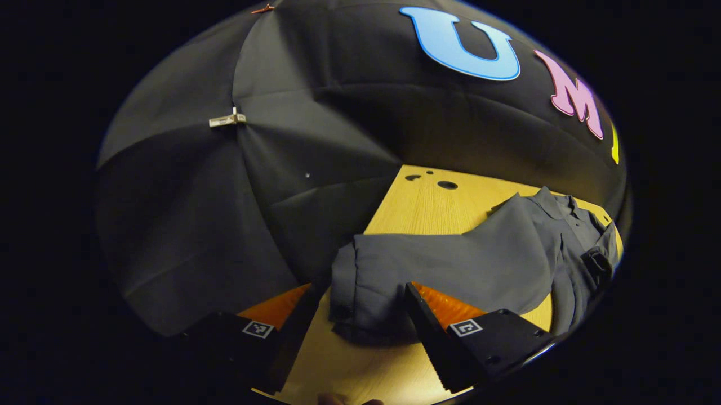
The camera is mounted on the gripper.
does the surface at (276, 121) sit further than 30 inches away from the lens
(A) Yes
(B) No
B
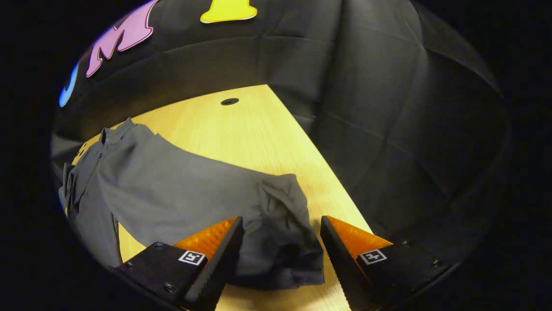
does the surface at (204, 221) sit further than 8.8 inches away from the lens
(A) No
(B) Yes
A
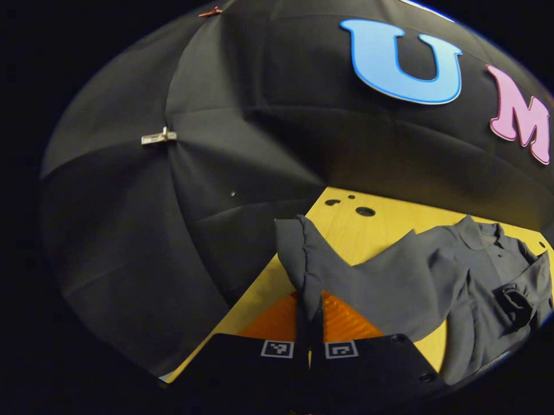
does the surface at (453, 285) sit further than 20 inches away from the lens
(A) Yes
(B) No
B
